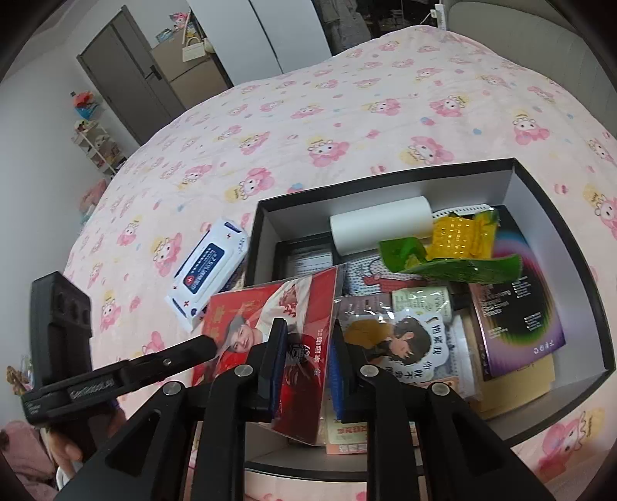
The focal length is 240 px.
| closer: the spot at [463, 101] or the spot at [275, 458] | The spot at [275, 458]. |
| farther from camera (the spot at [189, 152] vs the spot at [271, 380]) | The spot at [189, 152]. |
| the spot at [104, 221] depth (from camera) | 24.5 in. |
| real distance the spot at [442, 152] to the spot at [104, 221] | 39.5 in. |
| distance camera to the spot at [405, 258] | 6.8 in. |
